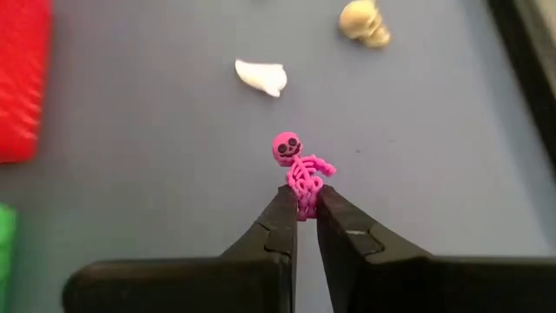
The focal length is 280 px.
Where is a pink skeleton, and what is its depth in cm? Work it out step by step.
Position in the image: (306, 183)
Edge pixels: (286, 180), (328, 163)
Span in pixels = √((328 − 286)² + (180 − 163)²) = 45 px
True span ≈ 1.8 cm
Distance from the camera = focal length × true span / span in pixels = 280 × 1.8 / 45 = 11.2 cm
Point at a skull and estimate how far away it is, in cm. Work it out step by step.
Position in the image: (287, 143)
Edge pixels: (276, 159), (297, 137)
Span in pixels = √((297 − 276)² + (159 − 137)²) = 30 px
True span ≈ 1.2 cm
Distance from the camera = focal length × true span / span in pixels = 280 × 1.2 / 30 = 11.2 cm
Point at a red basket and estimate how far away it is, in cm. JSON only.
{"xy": [23, 13], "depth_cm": 12.1}
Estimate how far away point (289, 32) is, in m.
0.179
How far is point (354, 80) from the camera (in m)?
0.176
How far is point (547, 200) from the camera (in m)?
0.172
